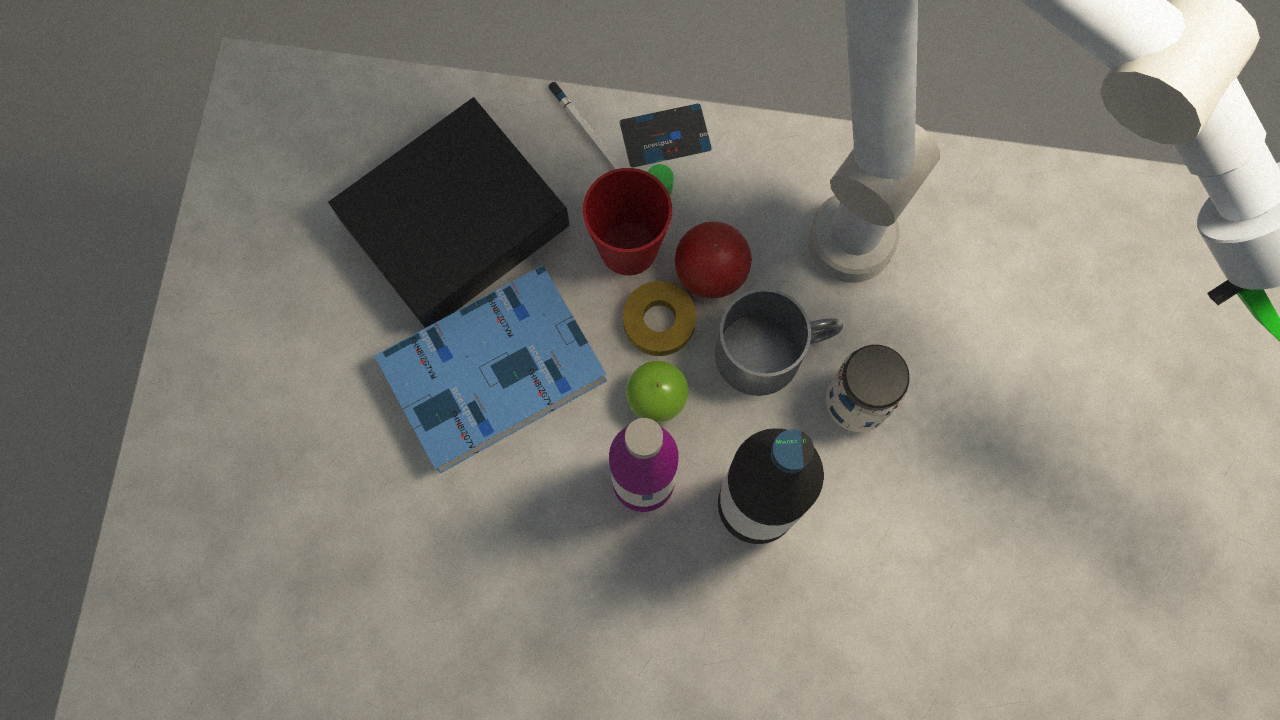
Input: Nearer to camera: the card at pixel column 665, row 135, or point column 903, row 149?
Output: Point column 903, row 149.
Input: Tell me which of the bottle at pixel column 643, row 465 and the cup at pixel column 627, row 218 sits nearer to the lens.
Output: The bottle.
Input: Depth of point column 643, row 258 from the viewer? No need to be exact. Don't use digits.
Output: Four feet.
Input: Please determine how far apart the cup at pixel column 627, row 218 and the bottle at pixel column 643, row 465 are. No need to be exact. Don't use digits.
Output: One foot.
Input: How far into the scene is point column 669, row 485, counting from the camera? No need to be exact. Don't use digits.
Output: Four feet.
Input: Along the viewing direction, how far away is point column 92, row 231? No need to be exact. Don't use digits.
Output: Seven feet.
Input: Point column 191, row 142 or point column 470, row 240, farther from camera?
Output: Point column 191, row 142.
